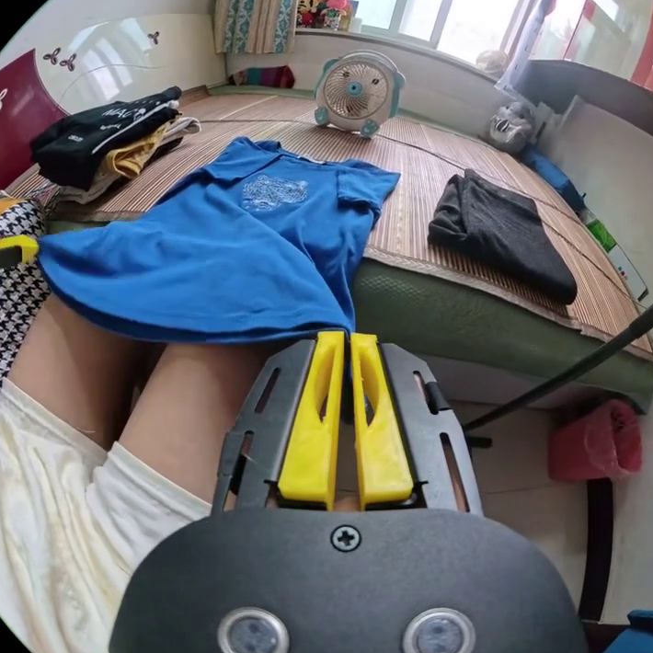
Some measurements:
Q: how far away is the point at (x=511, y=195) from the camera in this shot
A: approx. 502 millimetres
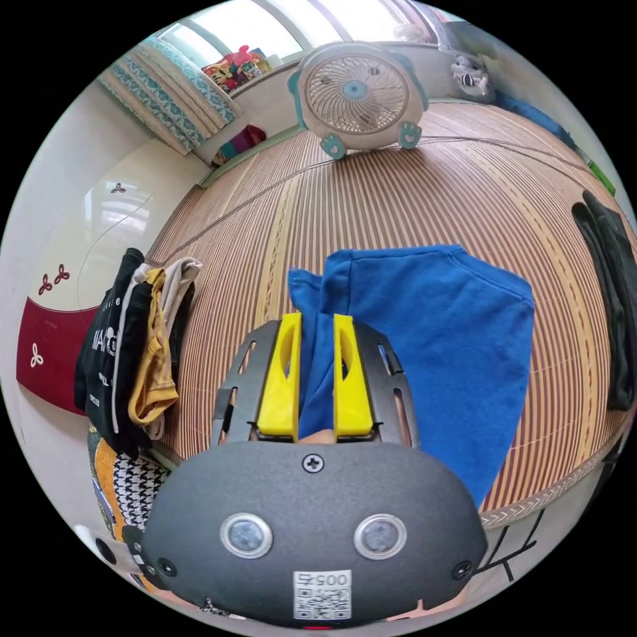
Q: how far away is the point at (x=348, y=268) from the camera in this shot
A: approx. 173 millimetres
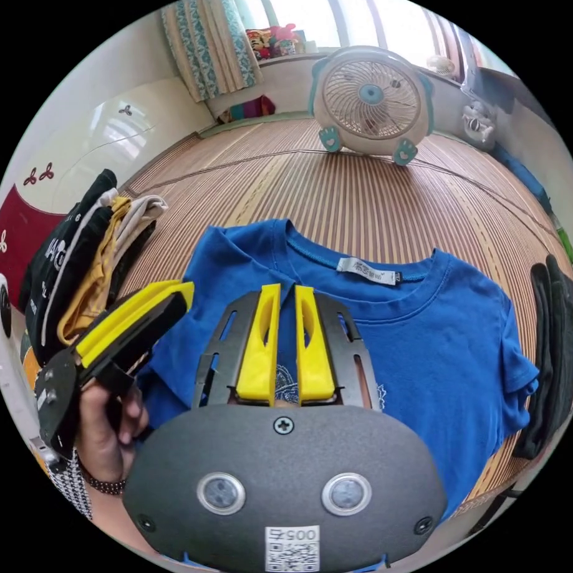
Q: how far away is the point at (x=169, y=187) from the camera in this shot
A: approx. 472 millimetres
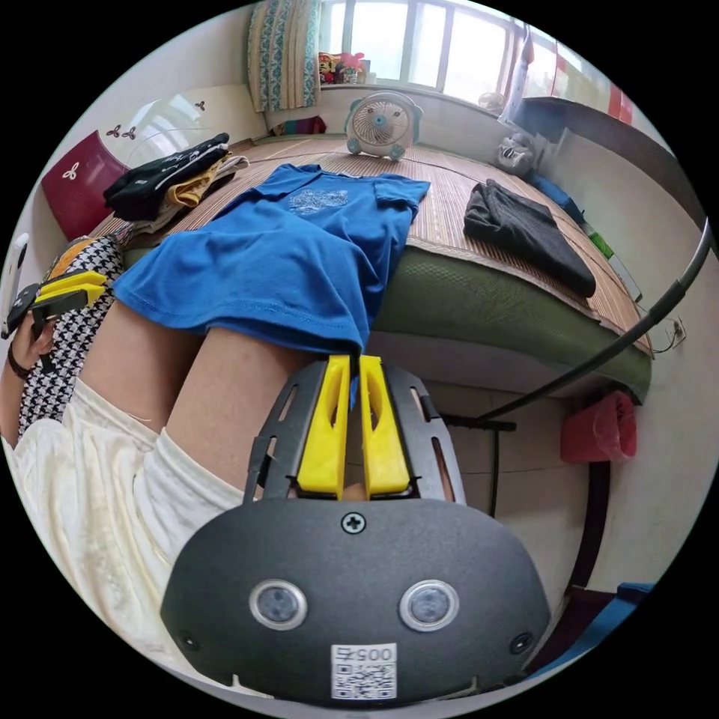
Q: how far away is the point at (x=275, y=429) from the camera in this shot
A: approx. 75 millimetres
